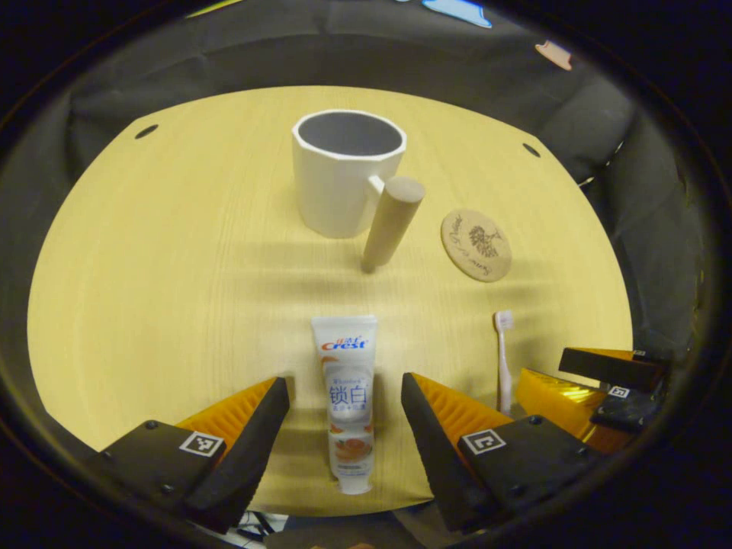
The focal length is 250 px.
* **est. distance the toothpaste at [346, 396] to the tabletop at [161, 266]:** 219 mm.
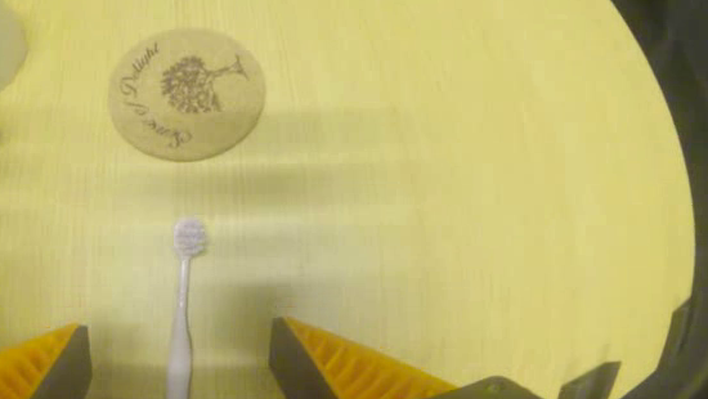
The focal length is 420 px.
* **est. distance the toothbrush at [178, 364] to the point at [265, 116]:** 155 mm.
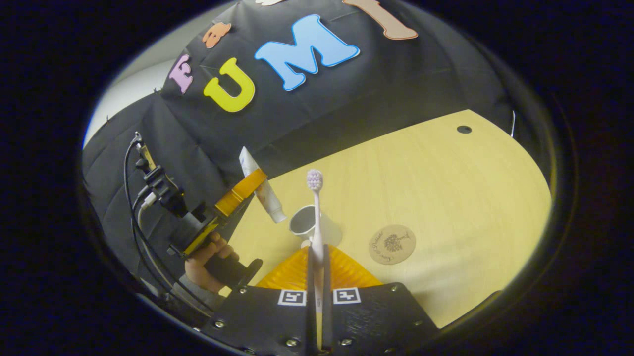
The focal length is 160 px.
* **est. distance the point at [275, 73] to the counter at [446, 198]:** 749 mm.
